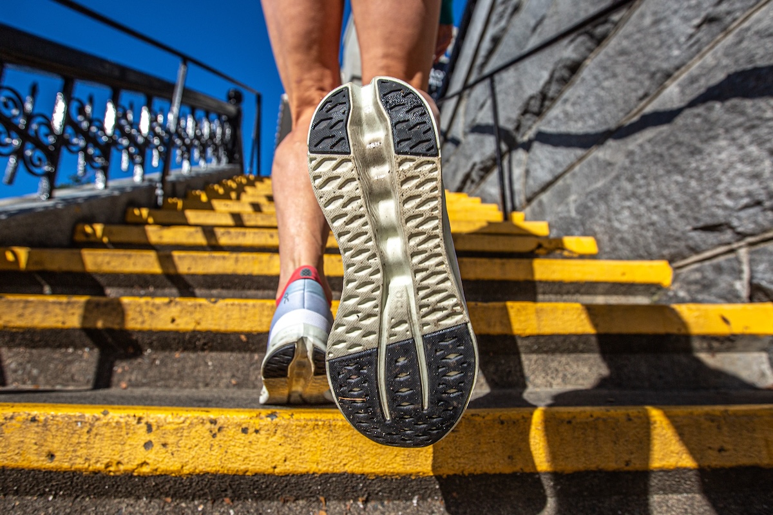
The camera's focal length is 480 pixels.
Question: The white running shoe @ [391, 266] less wide than 120 millimeters?
Answer: Yep

Question: the black rubber tread @ [406, 387] how wide
[millimetres] Leave out the unit.
Answer: 111

Question: Estimate the physical length of the white running shoe @ [391, 266] from the picture. [millimetres] Leave out the unit.
Answer: 302

Question: How far does the white running shoe @ [391, 266] lie from the point of view of this shot? [millimetres] Leave out the unit.
Answer: 408

